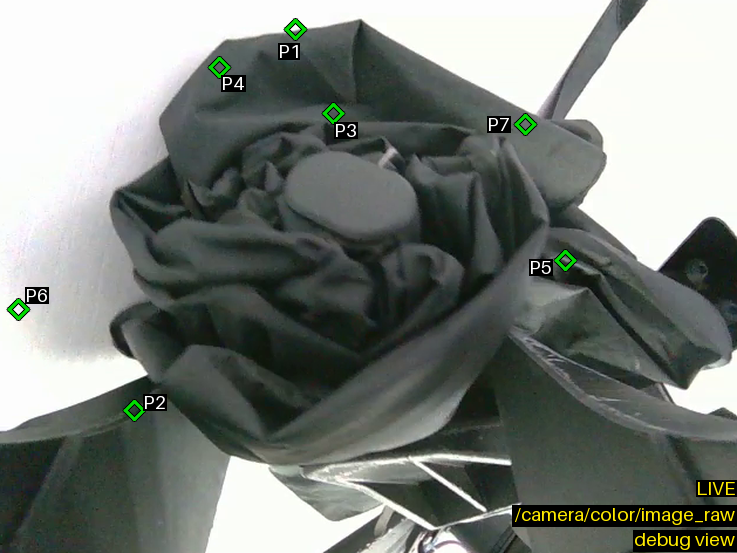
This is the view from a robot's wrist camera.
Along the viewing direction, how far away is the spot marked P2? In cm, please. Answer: 8.0 cm.
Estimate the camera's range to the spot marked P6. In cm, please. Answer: 9.6 cm.
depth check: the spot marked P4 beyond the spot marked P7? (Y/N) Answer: N.
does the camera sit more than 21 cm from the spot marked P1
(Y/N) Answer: N.
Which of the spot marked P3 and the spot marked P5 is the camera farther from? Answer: The spot marked P5.
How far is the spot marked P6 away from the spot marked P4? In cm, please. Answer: 6.6 cm.
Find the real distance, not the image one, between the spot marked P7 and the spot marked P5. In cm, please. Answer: 4.2 cm.
